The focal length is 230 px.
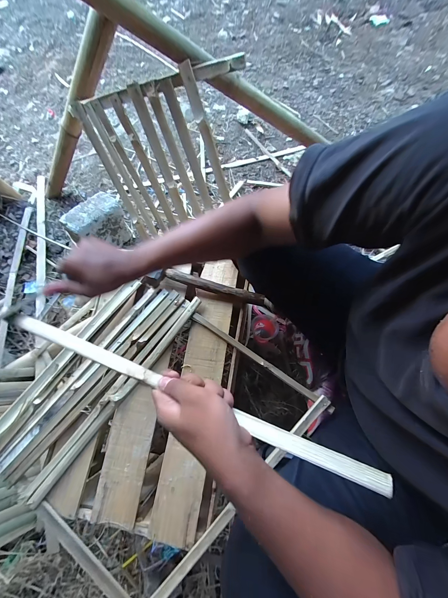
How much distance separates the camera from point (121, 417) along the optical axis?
0.47 meters

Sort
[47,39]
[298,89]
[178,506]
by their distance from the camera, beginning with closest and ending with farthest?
[178,506] < [298,89] < [47,39]

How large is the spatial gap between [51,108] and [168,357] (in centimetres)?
159.9

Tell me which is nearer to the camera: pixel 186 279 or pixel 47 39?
pixel 186 279

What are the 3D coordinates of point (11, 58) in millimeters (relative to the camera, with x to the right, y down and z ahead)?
(-1251, -1393, 1439)

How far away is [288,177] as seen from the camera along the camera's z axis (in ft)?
3.61

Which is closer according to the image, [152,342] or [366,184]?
[366,184]

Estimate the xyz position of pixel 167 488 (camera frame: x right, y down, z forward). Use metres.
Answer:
(-0.111, 0.375, 0.416)

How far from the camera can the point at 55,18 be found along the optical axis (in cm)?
155.1

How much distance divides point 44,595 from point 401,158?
1.20 metres

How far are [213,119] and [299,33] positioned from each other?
2.373 feet

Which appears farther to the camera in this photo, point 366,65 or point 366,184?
point 366,65

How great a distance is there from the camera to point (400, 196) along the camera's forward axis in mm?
190

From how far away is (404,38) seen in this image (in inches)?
49.72

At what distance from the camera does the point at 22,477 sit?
17.03 inches

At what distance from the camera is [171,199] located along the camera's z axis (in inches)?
31.97

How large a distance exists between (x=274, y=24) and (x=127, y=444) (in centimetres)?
216.5

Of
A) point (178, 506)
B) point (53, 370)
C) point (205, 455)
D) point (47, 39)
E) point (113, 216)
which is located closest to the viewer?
point (205, 455)

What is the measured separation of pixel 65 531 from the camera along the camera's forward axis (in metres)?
0.40

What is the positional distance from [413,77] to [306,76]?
496 millimetres

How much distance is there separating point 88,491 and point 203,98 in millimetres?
1647

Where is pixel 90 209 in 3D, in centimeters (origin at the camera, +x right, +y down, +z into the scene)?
(-46.2, -29.9, 80.7)

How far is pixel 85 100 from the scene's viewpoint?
0.64 metres
